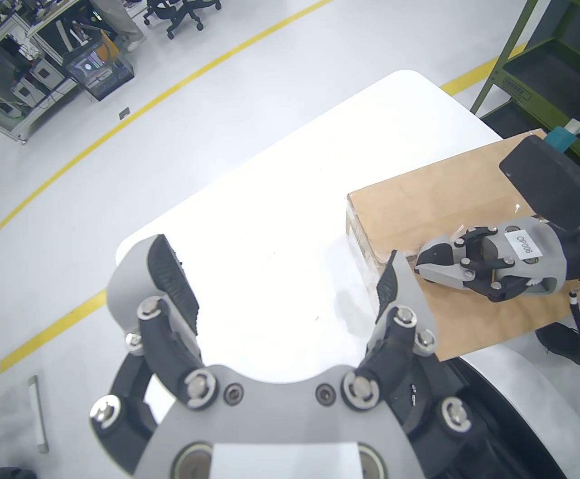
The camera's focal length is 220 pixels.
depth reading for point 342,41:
4.9 ft.
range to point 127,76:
6.6 ft.
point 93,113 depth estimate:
6.6 ft.
